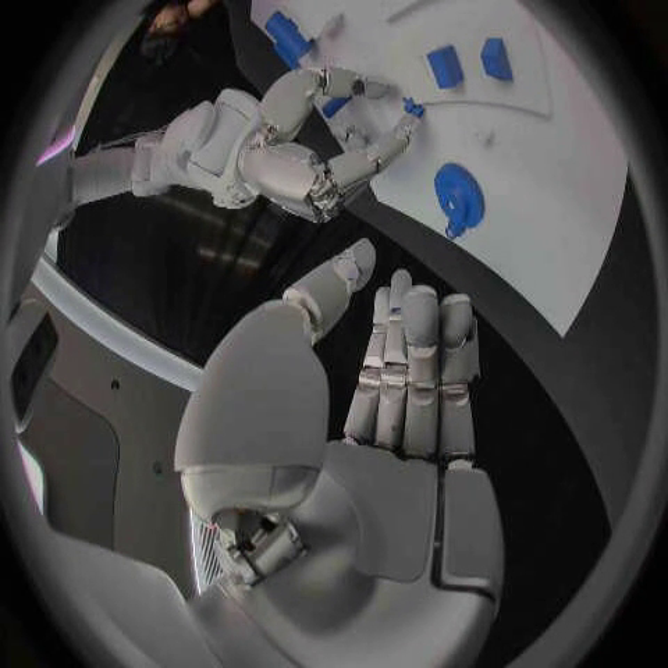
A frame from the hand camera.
[request] How far is point (387, 199) from me, looking through this camera in centimetres? Just the number.
[reply] 33.2
[request] What's the distance to point (498, 320) from the camera position in centimetres? Just the number.
[reply] 24.6
[request] Tell me how far into the scene point (480, 247) sits, measured from the camera. Give it in centimetres. Just the number.
[reply] 17.8
[request] How far back from the lens is point (486, 242) in centimetres? Just the number.
[reply] 16.4
